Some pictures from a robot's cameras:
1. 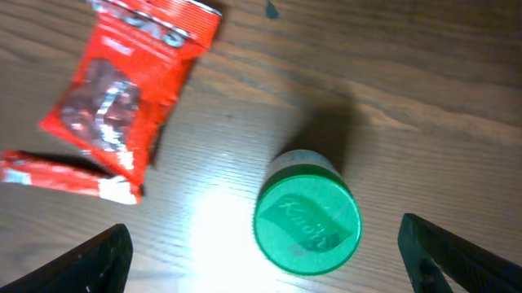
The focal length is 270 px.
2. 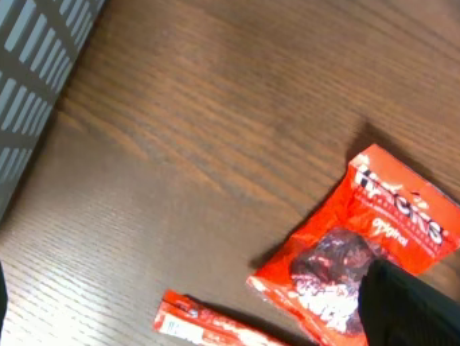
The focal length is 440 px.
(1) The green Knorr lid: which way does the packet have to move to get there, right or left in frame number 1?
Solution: Right
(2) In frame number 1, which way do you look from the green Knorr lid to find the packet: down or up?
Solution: Up
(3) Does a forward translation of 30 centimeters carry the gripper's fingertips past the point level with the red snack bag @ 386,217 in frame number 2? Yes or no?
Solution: Yes
